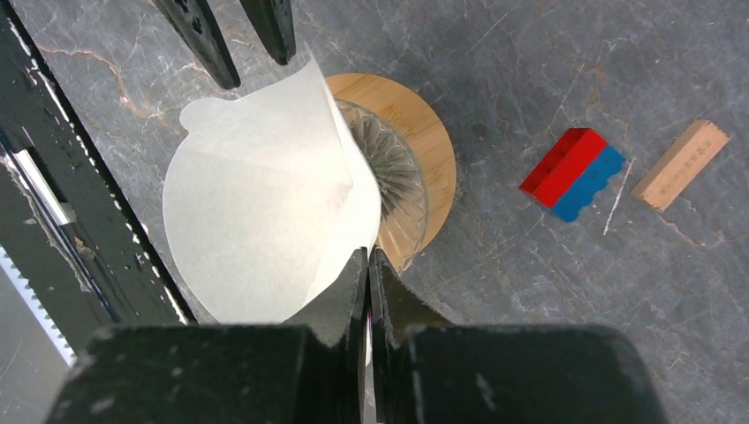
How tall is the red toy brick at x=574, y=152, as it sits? 3.2 cm
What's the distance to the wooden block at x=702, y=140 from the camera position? 29.7 cm
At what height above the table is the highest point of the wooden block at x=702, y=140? 1.6 cm
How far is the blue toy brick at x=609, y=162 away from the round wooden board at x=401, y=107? 17.7 cm
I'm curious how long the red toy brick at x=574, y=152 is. 6.5 cm
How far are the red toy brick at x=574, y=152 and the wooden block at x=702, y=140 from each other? 10.9 cm
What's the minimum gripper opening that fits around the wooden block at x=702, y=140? 2.9 cm
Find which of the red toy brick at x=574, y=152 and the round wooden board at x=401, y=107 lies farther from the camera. The red toy brick
